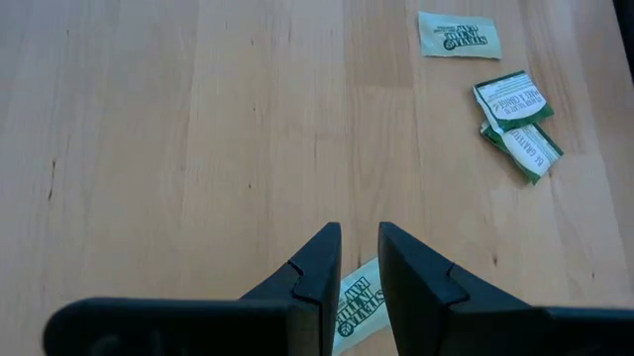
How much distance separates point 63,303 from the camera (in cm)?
15.0

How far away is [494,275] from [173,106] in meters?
0.213

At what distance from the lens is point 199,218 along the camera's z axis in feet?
0.557

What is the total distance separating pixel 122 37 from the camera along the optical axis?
0.186 metres

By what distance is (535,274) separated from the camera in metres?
0.196

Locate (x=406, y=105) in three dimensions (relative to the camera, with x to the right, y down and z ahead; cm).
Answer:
(5.6, -4.9, 20.8)

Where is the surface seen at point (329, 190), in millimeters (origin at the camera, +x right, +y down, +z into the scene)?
(5, 5, 186)

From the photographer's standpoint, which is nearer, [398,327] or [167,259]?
[398,327]

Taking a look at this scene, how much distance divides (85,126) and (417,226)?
7.61 inches

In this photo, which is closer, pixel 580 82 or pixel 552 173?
pixel 552 173

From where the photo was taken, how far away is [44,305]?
0.148 meters

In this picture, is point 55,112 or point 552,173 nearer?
point 55,112

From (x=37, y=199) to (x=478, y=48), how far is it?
0.285m

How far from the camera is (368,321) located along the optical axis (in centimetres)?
17.1

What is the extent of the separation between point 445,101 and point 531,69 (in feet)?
0.262

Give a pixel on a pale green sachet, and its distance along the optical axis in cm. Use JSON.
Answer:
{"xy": [359, 302], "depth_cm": 17.2}

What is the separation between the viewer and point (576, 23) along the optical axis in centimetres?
25.3

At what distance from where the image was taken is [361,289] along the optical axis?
0.174 meters
